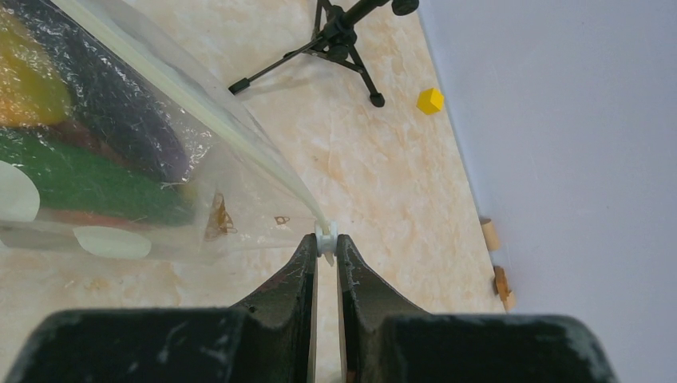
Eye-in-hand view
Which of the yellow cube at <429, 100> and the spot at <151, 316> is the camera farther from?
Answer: the yellow cube at <429, 100>
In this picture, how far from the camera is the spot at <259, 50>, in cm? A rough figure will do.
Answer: 36 centimetres
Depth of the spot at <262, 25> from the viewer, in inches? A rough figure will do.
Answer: 14 inches
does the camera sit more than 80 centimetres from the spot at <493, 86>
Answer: nope
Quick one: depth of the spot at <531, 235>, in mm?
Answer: 546 millimetres
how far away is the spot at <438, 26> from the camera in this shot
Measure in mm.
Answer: 543 millimetres
